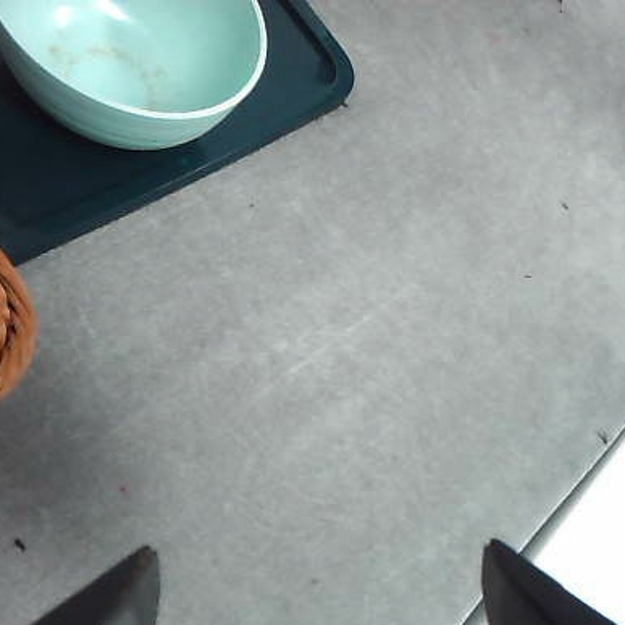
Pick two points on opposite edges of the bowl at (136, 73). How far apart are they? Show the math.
Physical size ~ 10.3 cm
Opposite edges: (13, 75), (260, 75)
Apparent size = 260 - 13 = 247 px
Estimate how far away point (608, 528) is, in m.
0.412
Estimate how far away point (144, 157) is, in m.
0.356
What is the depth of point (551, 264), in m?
0.467
